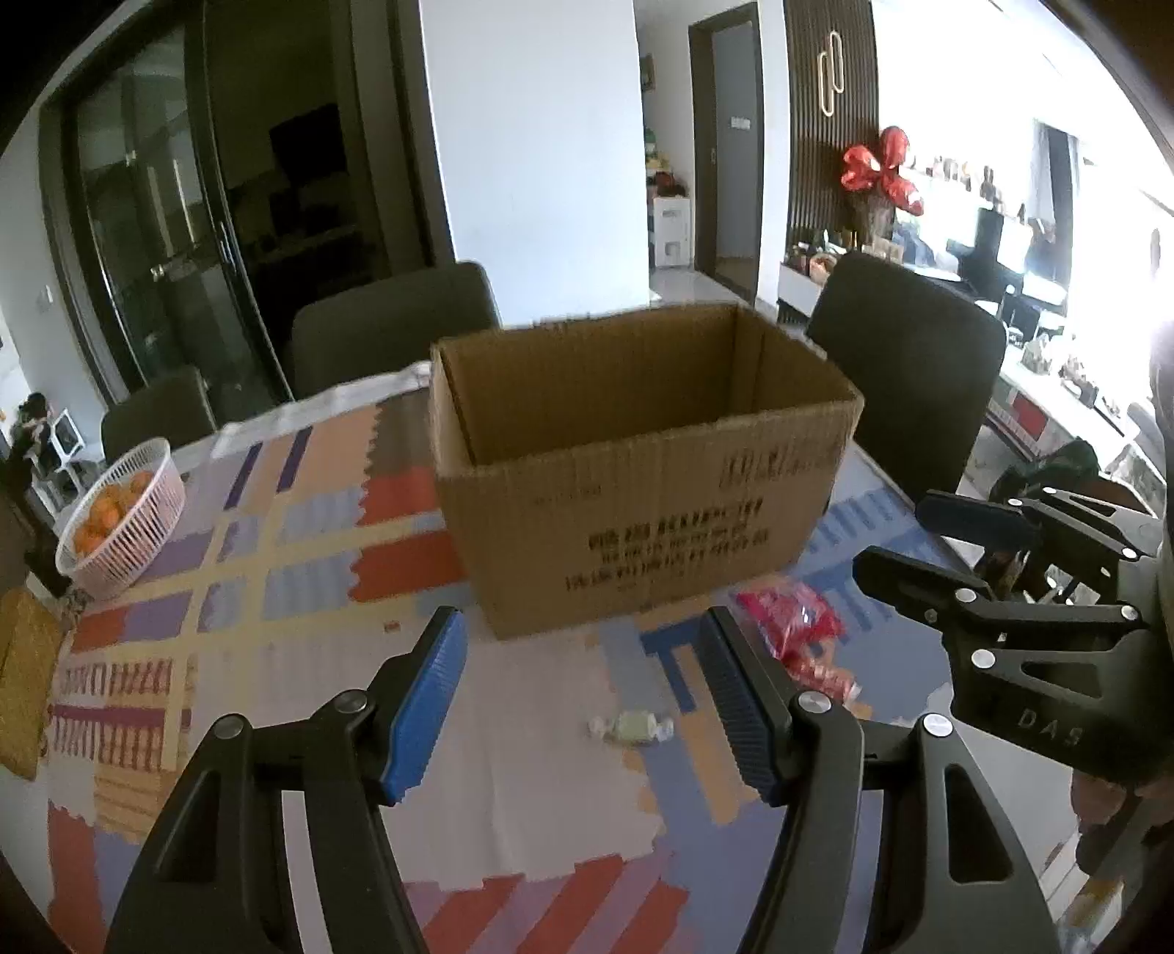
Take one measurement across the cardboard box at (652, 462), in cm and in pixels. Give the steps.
Physical span ≈ 20.2 cm
Opposite edges: (625, 313), (678, 598)
Apparent span = √((678 − 625)² + (598 − 313)²) = 290 px
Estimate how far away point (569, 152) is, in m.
1.01
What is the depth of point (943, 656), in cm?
23.9
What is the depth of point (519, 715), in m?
0.25
